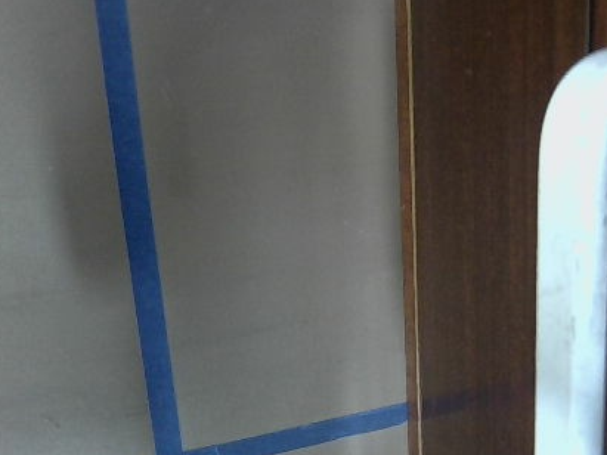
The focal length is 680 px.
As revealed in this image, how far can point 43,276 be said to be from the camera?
0.804ft

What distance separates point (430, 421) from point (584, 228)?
0.169 metres

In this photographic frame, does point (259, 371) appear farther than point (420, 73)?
Yes

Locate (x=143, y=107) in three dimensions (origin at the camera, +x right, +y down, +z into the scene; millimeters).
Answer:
(-56, -42, 244)

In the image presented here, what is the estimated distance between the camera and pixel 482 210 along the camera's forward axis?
0.214 meters

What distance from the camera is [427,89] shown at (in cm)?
23.9

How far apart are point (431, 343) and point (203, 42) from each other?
140 millimetres

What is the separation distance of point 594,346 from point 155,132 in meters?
0.171

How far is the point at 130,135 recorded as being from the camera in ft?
0.802

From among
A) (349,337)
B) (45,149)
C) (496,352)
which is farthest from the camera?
(349,337)

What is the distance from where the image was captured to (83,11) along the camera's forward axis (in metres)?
0.234

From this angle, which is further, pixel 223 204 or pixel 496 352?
pixel 223 204

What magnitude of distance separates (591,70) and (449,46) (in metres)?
0.105

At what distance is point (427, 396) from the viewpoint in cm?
27.2

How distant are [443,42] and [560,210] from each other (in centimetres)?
11.4

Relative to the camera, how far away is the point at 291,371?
27.8 cm

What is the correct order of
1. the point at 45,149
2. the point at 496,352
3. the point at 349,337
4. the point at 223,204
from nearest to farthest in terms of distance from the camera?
the point at 496,352 → the point at 45,149 → the point at 223,204 → the point at 349,337

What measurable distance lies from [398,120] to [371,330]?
0.087 metres

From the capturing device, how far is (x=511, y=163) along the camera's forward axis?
7.70 inches

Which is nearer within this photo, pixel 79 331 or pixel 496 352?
pixel 496 352

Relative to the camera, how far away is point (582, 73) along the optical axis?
0.121 m

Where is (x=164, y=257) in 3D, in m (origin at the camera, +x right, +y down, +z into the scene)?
(-0.051, 0.011, 0.255)

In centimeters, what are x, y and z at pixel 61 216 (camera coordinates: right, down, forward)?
(-8.4, -0.4, 24.3)
